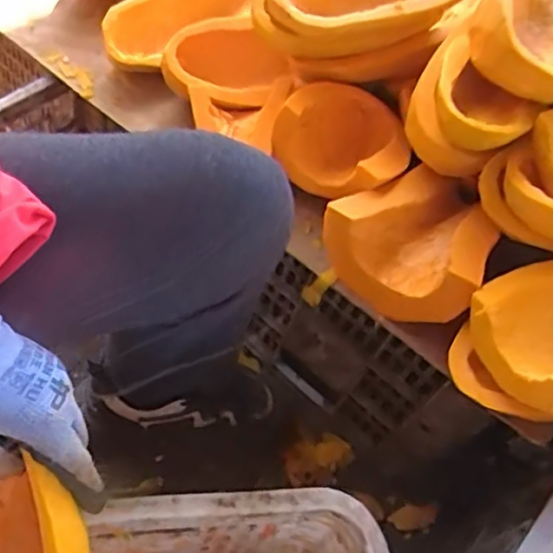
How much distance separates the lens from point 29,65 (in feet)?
2.84

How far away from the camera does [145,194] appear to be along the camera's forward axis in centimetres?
41.1

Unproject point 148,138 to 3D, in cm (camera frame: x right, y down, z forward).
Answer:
(-9.2, -9.9, 43.4)

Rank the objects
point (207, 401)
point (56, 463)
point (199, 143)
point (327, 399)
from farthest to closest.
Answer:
point (327, 399), point (207, 401), point (199, 143), point (56, 463)

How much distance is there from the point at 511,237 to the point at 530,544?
251mm

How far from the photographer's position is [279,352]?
835 mm

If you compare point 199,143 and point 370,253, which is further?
point 370,253

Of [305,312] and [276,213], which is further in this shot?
[305,312]

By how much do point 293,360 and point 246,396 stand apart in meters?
0.09

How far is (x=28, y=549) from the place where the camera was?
438 mm

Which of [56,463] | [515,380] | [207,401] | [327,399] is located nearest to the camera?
[56,463]

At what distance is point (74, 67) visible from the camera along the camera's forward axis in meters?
0.72

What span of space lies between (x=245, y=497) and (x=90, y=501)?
0.433 feet

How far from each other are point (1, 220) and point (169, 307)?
0.14 m

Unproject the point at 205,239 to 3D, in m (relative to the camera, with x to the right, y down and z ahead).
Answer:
(-0.049, -0.026, 0.416)

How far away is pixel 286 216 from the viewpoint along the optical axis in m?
0.46

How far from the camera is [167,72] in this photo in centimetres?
68.0

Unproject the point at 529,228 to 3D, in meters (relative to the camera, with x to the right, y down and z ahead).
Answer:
(0.207, -0.042, 0.563)

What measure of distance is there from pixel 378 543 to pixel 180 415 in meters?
0.30

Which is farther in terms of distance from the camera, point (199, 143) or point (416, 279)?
point (416, 279)

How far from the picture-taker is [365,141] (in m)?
0.68

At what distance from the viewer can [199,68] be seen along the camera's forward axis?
0.75 m

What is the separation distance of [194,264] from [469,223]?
31.5 centimetres
